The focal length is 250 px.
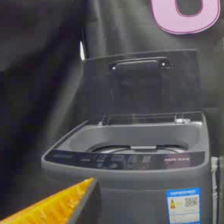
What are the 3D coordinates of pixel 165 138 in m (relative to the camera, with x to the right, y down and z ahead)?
(0.145, 0.086, 0.691)

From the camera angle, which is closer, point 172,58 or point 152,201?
point 152,201

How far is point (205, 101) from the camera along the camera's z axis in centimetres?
90.1

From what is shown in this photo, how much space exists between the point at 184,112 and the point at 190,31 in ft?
1.26

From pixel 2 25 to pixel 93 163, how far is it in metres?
0.45

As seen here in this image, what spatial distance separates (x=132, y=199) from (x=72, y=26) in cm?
68.5

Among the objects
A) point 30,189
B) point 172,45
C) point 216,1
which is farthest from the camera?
point 172,45

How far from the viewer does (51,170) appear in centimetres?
54.8

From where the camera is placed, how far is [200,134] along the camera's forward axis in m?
0.59

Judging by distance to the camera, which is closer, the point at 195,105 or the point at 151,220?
the point at 151,220

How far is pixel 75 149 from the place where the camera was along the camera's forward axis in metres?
0.69

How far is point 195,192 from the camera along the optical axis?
1.533 ft

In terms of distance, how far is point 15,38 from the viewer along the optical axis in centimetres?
62.7

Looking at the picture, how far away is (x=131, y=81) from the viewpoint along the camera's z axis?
0.75 m

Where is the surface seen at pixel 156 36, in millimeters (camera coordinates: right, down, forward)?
(168, -336, 929)

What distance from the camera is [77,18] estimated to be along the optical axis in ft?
2.84

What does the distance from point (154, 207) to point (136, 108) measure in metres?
0.37

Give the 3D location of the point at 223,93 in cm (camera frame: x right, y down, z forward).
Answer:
(20.5, -3.6, 43.2)

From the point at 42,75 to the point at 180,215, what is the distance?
1.896 ft

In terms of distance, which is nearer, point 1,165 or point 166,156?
point 166,156

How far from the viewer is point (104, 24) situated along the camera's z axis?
923 mm

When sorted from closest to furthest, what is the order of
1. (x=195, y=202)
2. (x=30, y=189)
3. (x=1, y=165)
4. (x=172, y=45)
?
(x=195, y=202), (x=1, y=165), (x=30, y=189), (x=172, y=45)

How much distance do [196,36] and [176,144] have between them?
0.48m
